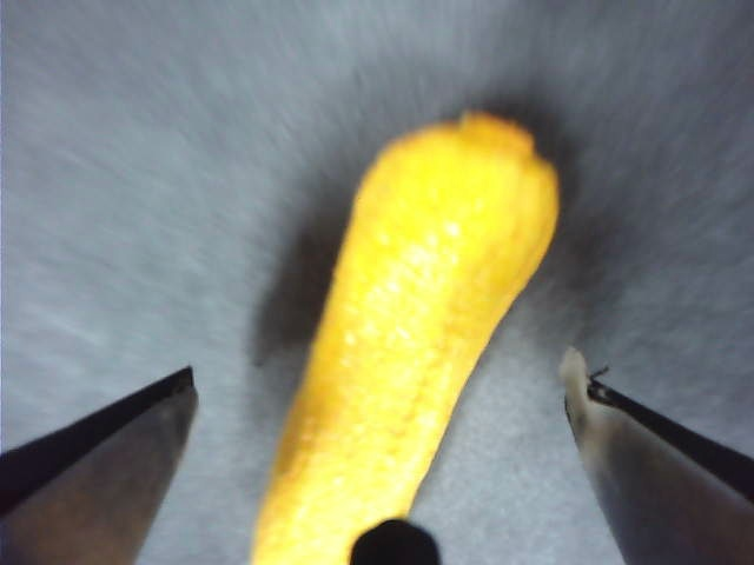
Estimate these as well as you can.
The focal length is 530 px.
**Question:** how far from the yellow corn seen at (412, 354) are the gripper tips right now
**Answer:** 18 millimetres.

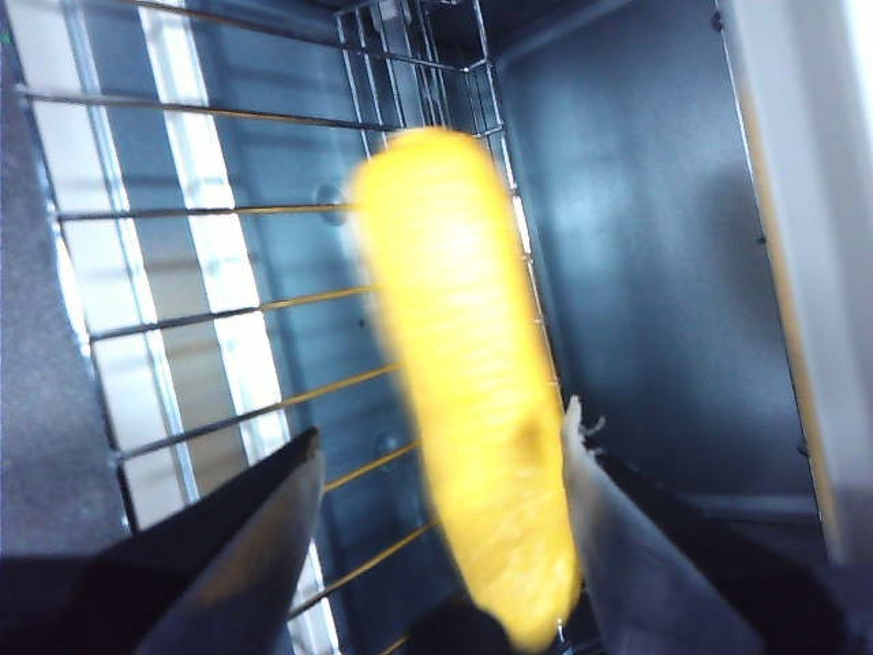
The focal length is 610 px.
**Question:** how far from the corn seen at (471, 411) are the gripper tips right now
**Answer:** 23 millimetres.

